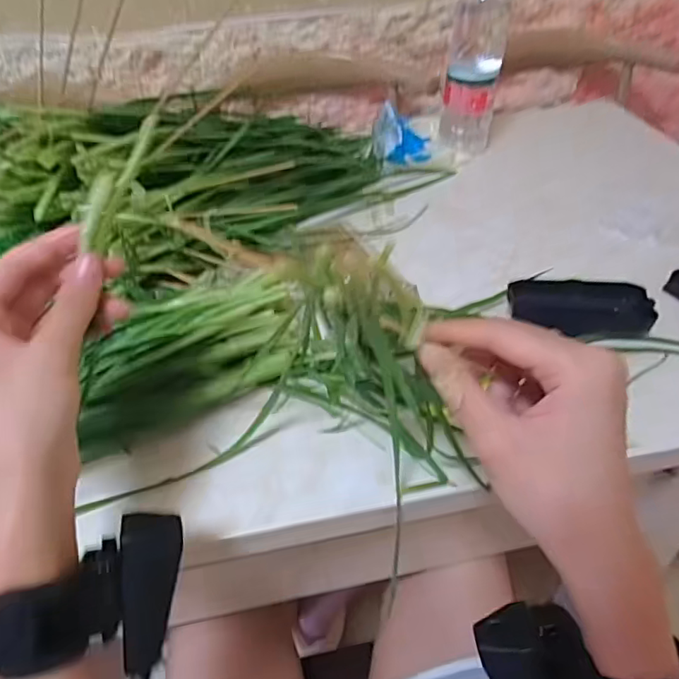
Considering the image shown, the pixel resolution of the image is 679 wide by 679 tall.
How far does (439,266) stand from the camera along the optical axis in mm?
551

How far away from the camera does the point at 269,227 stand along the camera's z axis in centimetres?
59.1

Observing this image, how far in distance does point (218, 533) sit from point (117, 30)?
1201 millimetres

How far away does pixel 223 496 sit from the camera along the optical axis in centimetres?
35.8

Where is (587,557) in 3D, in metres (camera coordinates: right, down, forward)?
(0.099, 0.087, 0.221)

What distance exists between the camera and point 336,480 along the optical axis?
0.364 m

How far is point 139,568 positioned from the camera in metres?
0.263

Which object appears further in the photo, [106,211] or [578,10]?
[578,10]

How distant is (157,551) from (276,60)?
121.5 cm

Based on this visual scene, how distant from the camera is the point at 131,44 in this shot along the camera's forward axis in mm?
1184

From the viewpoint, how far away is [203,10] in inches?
46.41

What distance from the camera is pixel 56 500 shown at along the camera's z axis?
0.238 meters

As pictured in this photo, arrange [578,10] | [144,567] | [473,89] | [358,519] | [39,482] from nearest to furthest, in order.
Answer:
[39,482], [144,567], [358,519], [473,89], [578,10]

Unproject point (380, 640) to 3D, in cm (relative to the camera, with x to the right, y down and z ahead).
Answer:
(3.9, 28.7, 52.9)

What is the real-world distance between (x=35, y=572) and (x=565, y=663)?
0.760ft

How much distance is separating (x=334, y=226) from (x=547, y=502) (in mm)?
433

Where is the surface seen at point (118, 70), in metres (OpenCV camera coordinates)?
(-0.482, -0.586, 1.208)

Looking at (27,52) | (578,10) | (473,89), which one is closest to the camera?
(473,89)

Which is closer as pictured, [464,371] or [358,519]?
[464,371]

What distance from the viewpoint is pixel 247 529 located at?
34.3 centimetres

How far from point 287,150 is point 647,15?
1.173 m

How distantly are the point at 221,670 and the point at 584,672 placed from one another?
0.356 m

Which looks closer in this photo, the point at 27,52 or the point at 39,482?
the point at 39,482
